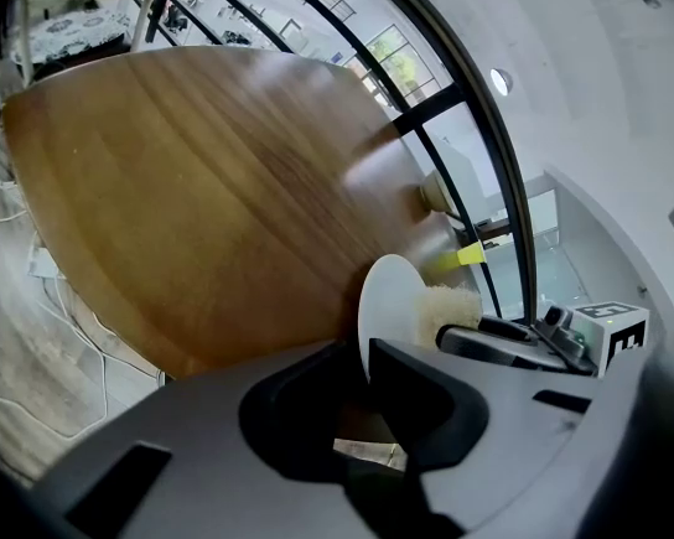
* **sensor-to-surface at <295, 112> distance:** 15 cm
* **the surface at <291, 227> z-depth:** 12 cm
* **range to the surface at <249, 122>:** 11 cm
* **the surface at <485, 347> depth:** 11 cm
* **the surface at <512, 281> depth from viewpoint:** 274 cm
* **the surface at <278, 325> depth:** 10 cm
